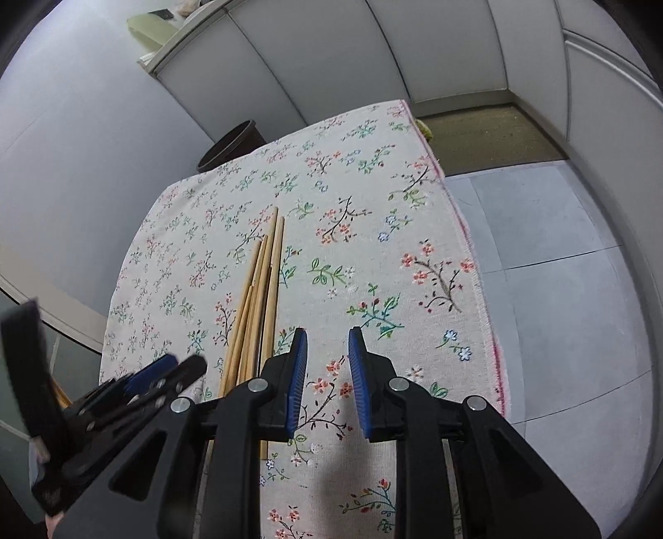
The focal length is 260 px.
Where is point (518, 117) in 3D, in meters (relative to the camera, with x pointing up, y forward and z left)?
(0.559, 0.582, -0.680)

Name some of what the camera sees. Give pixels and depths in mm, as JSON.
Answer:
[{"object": "chopsticks", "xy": [261, 290], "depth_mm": 233}, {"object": "dark bin", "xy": [232, 145], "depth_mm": 657}]

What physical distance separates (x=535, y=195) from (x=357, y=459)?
2.210ft

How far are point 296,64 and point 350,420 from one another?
3.104 ft

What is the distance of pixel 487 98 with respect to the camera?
0.628 metres

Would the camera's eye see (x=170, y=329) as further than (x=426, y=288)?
Yes

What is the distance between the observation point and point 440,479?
0.132ft

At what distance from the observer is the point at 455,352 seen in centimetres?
13.4

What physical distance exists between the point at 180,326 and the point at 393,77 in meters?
0.918

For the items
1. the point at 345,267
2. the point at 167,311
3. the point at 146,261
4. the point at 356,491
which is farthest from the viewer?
the point at 146,261

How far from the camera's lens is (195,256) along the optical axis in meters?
0.339

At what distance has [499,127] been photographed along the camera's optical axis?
60.2 centimetres

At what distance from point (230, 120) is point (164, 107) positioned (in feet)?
0.957

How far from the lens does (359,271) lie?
0.648 ft

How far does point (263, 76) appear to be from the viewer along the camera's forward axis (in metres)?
0.677

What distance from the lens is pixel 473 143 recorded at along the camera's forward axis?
623mm

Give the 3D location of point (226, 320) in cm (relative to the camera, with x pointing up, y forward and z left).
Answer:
(-4.6, 24.4, 10.3)

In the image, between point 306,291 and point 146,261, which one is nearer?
point 306,291
